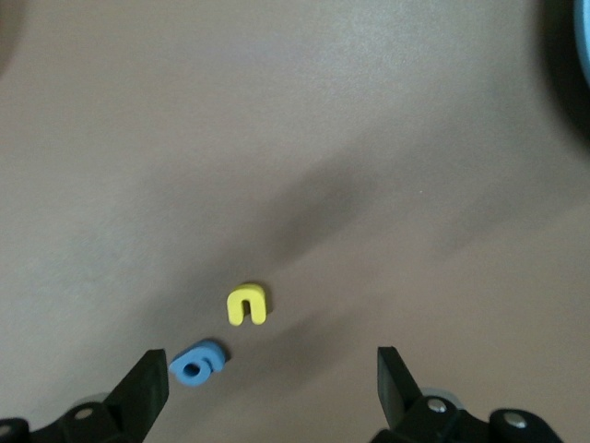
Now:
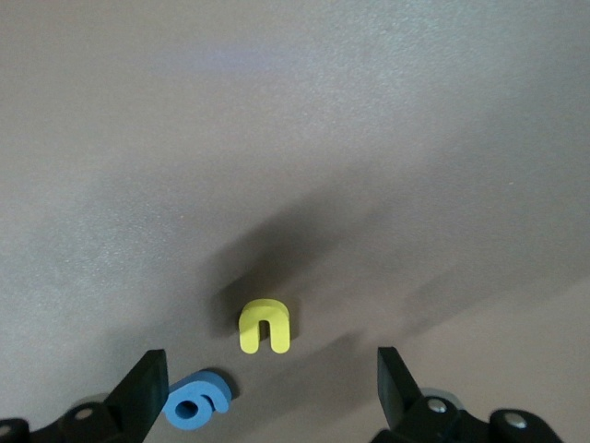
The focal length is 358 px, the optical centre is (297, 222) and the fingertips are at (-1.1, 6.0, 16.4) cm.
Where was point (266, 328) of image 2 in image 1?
[247, 306]
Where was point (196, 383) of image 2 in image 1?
[198, 350]
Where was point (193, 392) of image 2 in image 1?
[195, 357]
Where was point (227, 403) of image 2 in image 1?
[222, 365]
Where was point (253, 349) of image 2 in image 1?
[238, 322]
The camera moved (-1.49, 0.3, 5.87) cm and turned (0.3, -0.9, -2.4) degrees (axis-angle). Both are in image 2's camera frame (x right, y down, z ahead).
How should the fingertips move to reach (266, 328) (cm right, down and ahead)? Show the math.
Same point in image 1: (247, 306)
Lens distortion: small
With the camera's turn undone = (247, 306) rotated by (-0.3, 0.9, 2.4) degrees = (249, 306)
Parallax in y = 306 − 328 = -22 px
Pixels from centre = 306 − 222 = 84 px
Depth = (focal length × move down − pixels from centre × move ahead) / parallax = (358 × 0.3 − 84 × 5.87) / (-22) = (107.4 − 493.08) / (-22) = -385.68 / (-22) = 17.5 cm
Right of the camera = (x − centre x) × depth / focal length = (266 − 297) × 17.5 / 358 = -1.5 cm
Down from the camera = (y − centre y) × depth / focal length = (328 − 222) × 17.5 / 358 = 5.2 cm
From the fingertips = (right, down, depth) − fingertips = (-1.5, 5.2, 17.5) − (-1.1, 6.0, 16.4) = (-0.4, -0.8, 1.1) cm
Would closing now pinch that exact spot? maybe
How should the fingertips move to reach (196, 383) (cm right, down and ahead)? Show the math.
Same point in image 1: (198, 350)
Lens distortion: small
With the camera's turn undone = (198, 350) rotated by (-0.3, 0.9, 2.4) degrees = (199, 347)
Parallax in y = 347 − 383 = -36 px
Pixels from centre = 347 − 222 = 125 px
Depth = (focal length × move down − pixels from centre × move ahead) / parallax = (358 × 0.3 − 125 × 5.87) / (-36) = (107.4 − 733.75) / (-36) = -626.35 / (-36) = 17.4 cm
Right of the camera = (x − centre x) × depth / focal length = (196 − 297) × 17.4 / 358 = -4.9 cm
Down from the camera = (y − centre y) × depth / focal length = (383 − 222) × 17.4 / 358 = 7.8 cm
From the fingertips = (right, down, depth) − fingertips = (-4.9, 7.8, 17.4) − (-1.1, 6.0, 16.4) = (-3.8, 1.8, 1.0) cm
Would closing now pinch that exact spot? no
